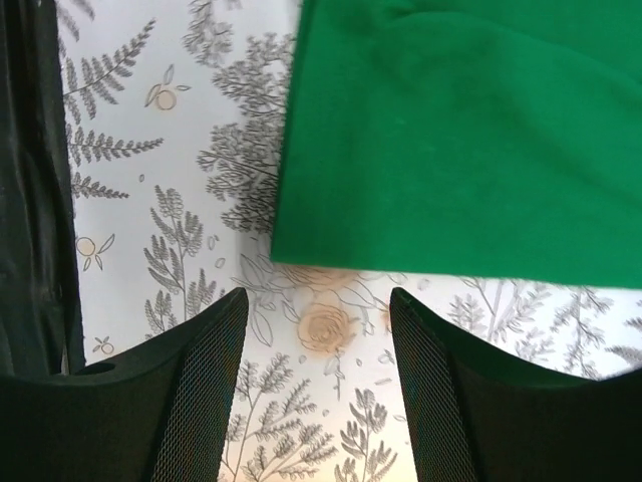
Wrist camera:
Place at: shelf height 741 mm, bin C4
### Let me know the depth of point (x=417, y=405). Give it in cm. Digits only.
10.5

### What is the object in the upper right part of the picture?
It is a piece of green cloth.

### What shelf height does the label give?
The label gives a shelf height of 741 mm.

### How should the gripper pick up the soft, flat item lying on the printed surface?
Pinch a corner and lift gently.

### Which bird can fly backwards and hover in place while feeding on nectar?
The hummingbird.

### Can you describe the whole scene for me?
The camera looks down on a pale surface printed with plants and flowers. Fabric and a black, wrinkled strip of material lie over parts of it. Two dark gripper fingers reach in from the bottom of the picture.

